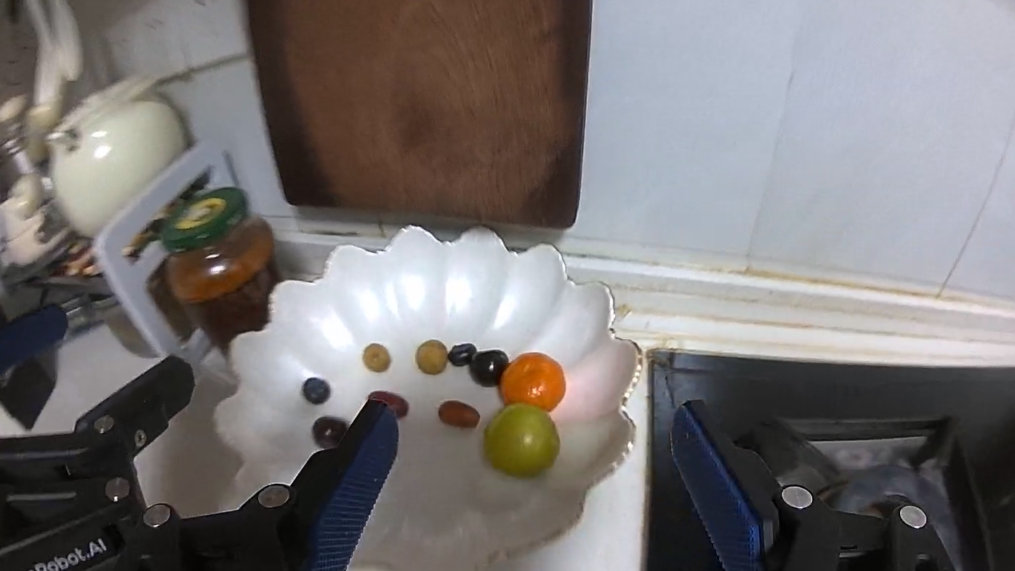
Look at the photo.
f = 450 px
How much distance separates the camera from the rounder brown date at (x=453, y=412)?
The depth is 0.300m.
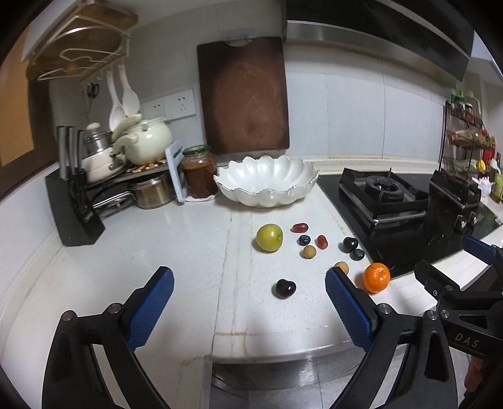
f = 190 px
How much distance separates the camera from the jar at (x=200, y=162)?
The depth is 0.502m.
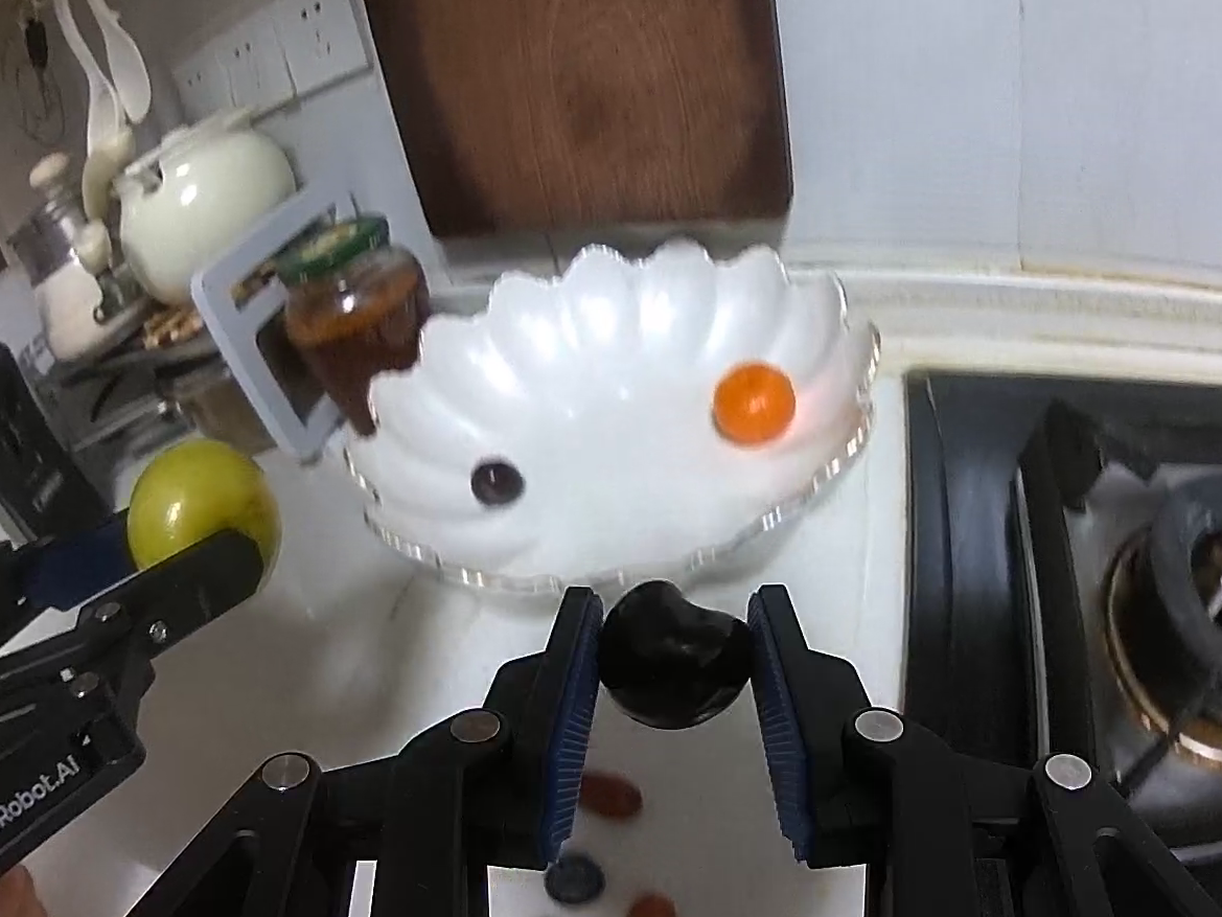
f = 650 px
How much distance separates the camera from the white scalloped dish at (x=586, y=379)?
The depth is 0.423m.
